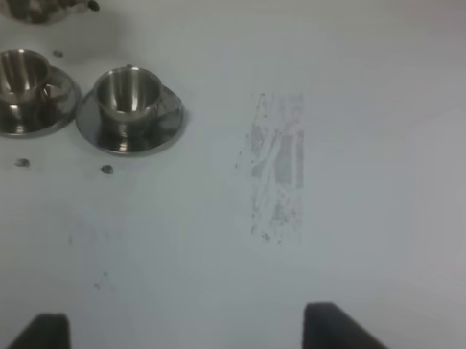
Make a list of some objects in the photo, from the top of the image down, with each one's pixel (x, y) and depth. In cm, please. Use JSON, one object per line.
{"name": "metal cup", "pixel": [128, 99], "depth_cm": 49.1}
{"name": "metal saucer", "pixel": [169, 123], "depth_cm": 49.4}

